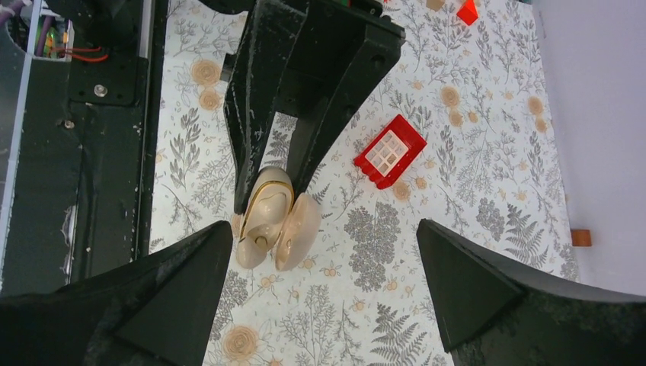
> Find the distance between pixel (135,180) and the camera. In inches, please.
15.8in
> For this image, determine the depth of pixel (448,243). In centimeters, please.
11.4cm
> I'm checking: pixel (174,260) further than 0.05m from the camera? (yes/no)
yes
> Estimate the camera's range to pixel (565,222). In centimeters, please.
60.8cm
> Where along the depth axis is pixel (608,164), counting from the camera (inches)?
22.4in
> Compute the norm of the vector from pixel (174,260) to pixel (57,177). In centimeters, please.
38.3cm
